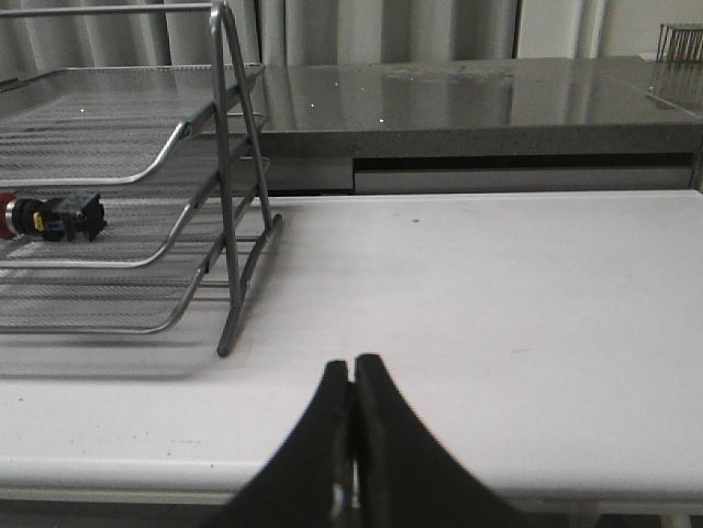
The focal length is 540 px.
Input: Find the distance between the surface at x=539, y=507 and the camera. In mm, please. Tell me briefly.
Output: Close to 340 mm.
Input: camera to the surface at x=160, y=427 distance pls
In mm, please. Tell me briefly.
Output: Depth: 382 mm.
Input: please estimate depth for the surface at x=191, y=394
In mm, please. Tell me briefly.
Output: Approximately 410 mm.
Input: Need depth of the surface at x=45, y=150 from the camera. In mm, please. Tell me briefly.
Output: Depth: 448 mm.
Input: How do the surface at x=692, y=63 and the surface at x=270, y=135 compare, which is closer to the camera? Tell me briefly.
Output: It's the surface at x=270, y=135.
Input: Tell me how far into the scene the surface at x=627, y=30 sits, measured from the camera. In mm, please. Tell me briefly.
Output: Depth: 1186 mm.
